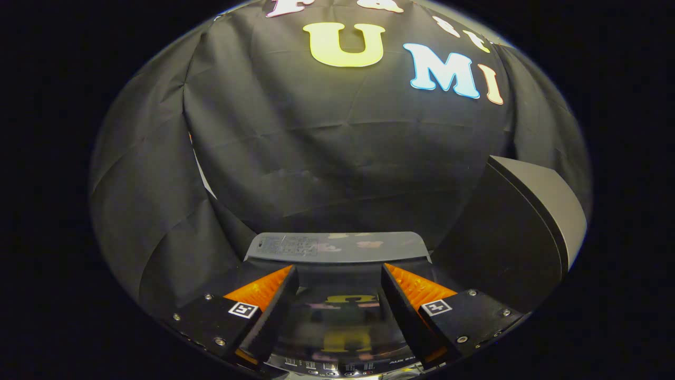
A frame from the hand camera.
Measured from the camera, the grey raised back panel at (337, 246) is 32.7 cm away.
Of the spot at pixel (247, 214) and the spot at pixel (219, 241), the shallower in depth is the spot at pixel (219, 241).
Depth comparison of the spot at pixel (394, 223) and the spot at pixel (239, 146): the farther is the spot at pixel (394, 223).
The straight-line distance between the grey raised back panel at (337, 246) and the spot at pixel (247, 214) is 51.7 cm.
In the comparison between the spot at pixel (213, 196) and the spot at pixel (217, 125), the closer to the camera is the spot at pixel (217, 125).
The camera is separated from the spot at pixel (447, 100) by 53.5 cm.
